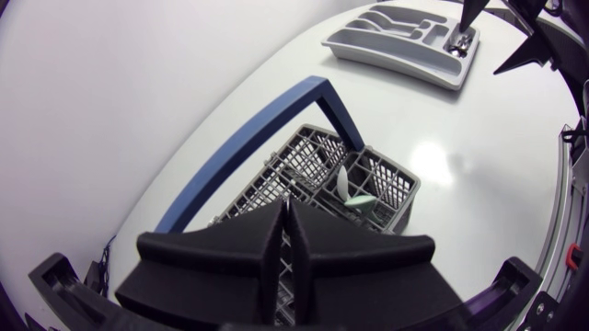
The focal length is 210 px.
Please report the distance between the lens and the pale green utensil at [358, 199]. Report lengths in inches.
approx. 5.3 in

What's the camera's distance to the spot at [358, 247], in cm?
approx. 4.1 cm

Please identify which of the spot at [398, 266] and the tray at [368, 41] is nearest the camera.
the spot at [398, 266]

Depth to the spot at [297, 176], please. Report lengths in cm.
approx. 22.0 cm

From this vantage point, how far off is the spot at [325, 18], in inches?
approx. 31.8 in

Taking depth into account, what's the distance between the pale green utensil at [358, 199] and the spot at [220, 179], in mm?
approx. 91 mm

